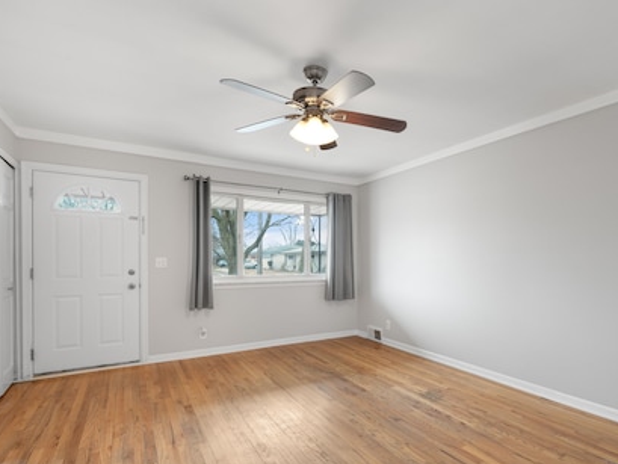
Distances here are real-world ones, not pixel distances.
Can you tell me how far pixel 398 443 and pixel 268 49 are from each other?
2654 mm

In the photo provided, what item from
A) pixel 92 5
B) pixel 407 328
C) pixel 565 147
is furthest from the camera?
pixel 407 328

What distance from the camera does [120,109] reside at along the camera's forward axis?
3.43 m

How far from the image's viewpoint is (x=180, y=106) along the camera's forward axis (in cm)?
330

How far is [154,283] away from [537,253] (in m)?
4.15

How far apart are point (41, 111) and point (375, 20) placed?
3.06m

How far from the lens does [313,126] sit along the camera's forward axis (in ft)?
8.25

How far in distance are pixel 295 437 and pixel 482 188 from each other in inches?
118

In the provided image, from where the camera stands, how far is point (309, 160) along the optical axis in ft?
15.8

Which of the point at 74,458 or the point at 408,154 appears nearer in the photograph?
the point at 74,458

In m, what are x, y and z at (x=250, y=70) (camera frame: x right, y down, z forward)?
(-0.36, -1.07, 2.62)

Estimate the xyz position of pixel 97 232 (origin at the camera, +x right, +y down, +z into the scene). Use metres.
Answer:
(-2.25, 0.03, 4.28)

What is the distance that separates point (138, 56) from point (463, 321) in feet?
12.2

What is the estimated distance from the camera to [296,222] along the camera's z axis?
5.53 meters

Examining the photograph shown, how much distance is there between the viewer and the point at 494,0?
1819 millimetres

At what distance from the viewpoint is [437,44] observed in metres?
2.21

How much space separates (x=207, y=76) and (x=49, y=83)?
1.22m

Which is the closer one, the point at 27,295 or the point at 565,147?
the point at 565,147

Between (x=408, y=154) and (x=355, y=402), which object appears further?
(x=408, y=154)

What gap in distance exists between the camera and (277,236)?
5.38 meters

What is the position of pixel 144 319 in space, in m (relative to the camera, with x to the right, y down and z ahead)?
(-1.85, 1.04, 4.36)

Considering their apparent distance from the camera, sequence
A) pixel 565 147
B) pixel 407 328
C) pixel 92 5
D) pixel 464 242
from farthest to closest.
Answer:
pixel 407 328, pixel 464 242, pixel 565 147, pixel 92 5

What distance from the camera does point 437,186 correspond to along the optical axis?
14.1 ft
